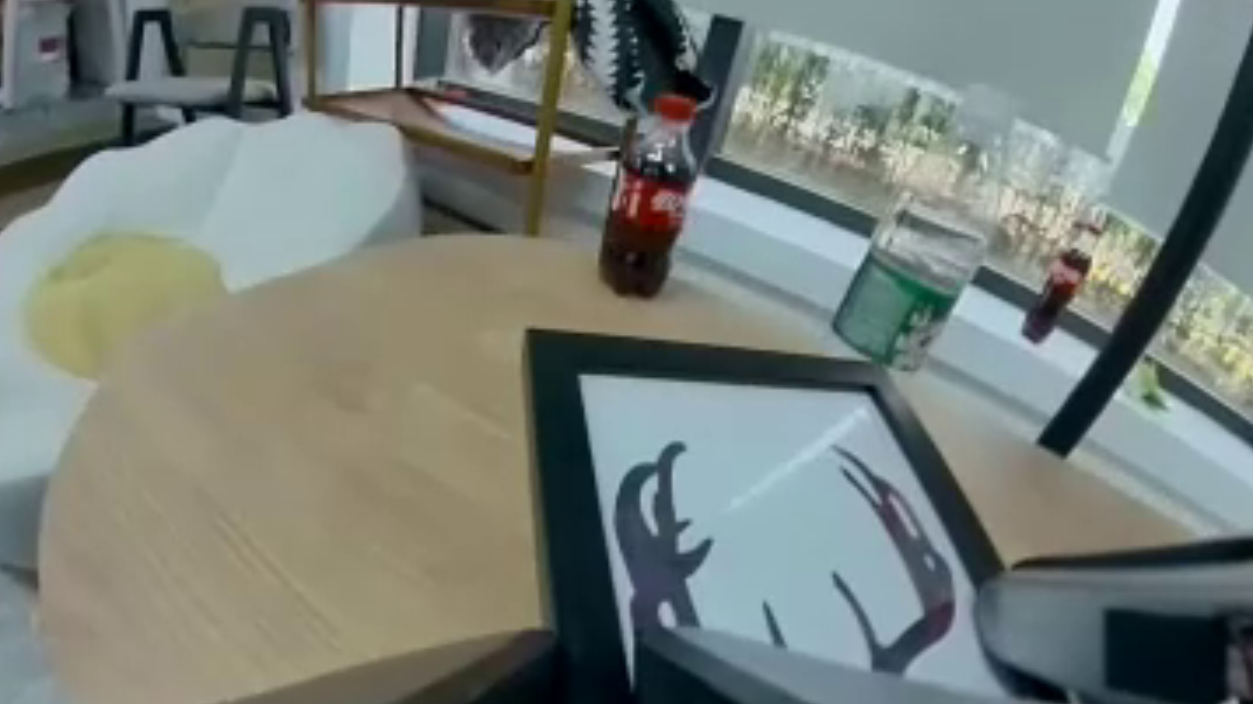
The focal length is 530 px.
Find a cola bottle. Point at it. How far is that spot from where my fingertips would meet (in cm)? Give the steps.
Where the fingertips would meet: at (616, 601), depth ≈ 11.0 cm
Cola bottle: at (652, 183), depth ≈ 41.3 cm
Ahead = object depth − fingertip depth = 41.3 − 11.0 = 30.3 cm
Right of the fingertips ≈ 5.0 cm
Down from the fingertips ≈ -19.5 cm
Total distance = √(ahead² + right² + down²) = √(30.3² + 5.0² + (-19.5)²) = 36.4 cm
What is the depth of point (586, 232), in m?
1.201
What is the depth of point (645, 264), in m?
0.456
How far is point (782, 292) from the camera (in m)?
1.038
